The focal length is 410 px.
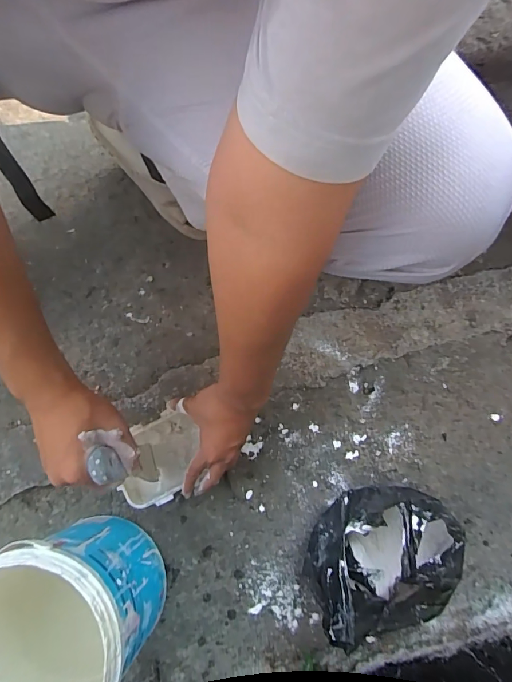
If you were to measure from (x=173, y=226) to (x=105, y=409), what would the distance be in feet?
1.195

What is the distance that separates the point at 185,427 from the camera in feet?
1.906

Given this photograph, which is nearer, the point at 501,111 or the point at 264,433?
the point at 501,111

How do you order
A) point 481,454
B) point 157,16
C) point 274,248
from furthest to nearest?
point 481,454
point 157,16
point 274,248

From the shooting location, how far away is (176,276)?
663 mm

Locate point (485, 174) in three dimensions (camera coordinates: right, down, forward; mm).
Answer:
(152, -111, 272)

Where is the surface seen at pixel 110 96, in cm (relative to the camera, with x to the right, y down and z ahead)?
(-12.2, -20.5, 34.4)

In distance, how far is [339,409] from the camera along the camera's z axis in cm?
61.4

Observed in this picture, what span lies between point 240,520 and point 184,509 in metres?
0.082

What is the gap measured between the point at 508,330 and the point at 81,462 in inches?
24.69

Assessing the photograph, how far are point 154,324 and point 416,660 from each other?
562mm

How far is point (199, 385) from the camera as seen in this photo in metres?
0.612

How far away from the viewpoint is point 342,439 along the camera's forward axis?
0.603 metres

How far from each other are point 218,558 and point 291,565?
3.99 inches

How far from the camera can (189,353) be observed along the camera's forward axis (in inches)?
24.91

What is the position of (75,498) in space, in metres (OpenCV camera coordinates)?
(-0.257, 0.224, 0.584)

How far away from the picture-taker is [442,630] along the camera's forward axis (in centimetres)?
53.4

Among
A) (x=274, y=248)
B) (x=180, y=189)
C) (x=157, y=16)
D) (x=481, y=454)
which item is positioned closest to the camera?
(x=274, y=248)

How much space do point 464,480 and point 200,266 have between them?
1.679ft

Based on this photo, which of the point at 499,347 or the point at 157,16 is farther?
the point at 499,347

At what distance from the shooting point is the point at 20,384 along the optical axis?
0.374 m

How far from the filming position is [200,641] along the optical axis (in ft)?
1.772

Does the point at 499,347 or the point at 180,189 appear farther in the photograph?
the point at 499,347
